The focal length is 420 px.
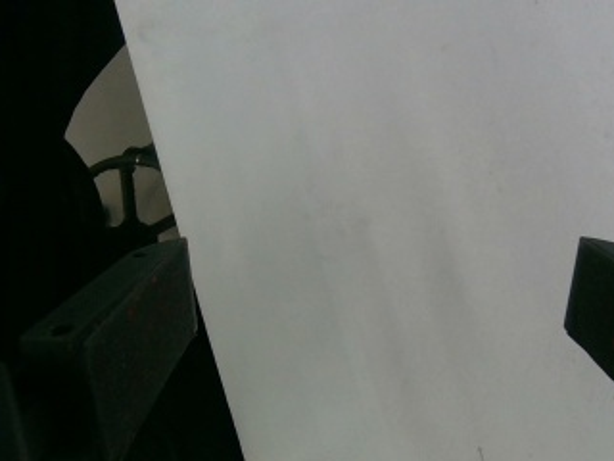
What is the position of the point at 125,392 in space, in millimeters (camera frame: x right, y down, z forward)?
(-29, 26, 70)

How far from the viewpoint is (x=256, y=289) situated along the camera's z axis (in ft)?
0.632

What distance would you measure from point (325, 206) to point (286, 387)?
0.272 feet

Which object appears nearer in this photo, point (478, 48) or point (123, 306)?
point (123, 306)

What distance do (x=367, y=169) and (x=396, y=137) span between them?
1.9cm

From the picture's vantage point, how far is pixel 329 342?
18.5 cm

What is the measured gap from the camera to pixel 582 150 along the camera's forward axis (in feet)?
0.535

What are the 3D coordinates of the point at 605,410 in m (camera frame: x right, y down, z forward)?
(0.123, 0.074, 0.161)

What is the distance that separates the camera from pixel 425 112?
0.581ft

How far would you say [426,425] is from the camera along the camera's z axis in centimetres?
17.6

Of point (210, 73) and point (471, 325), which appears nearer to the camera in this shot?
point (471, 325)

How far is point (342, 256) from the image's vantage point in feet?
0.605

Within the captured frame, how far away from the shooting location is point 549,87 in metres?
0.166

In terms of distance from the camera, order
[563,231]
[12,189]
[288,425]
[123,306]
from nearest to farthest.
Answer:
[123,306] < [563,231] < [288,425] < [12,189]

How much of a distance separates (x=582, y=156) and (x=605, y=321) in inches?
4.32

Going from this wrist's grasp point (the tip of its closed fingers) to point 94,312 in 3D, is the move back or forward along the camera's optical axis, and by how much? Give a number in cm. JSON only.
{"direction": "back", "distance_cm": 4.4}

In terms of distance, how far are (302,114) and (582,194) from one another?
0.409 ft

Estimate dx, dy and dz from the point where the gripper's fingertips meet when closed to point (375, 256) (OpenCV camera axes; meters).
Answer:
(0.011, 0.005, 0.070)

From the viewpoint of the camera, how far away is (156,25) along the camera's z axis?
0.204 metres

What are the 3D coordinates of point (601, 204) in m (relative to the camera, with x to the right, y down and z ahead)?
(0.122, -0.011, 0.162)

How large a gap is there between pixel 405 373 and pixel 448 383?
0.72 inches

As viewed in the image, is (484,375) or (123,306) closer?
(123,306)

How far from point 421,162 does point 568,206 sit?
6.4cm

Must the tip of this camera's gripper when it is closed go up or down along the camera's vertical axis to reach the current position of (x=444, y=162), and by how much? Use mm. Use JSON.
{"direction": "up", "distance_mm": 36}

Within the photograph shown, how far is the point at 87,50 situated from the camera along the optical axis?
0.442 metres

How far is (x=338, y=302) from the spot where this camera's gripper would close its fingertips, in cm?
7.8

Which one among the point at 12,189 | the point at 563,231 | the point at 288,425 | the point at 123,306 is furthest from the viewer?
the point at 12,189
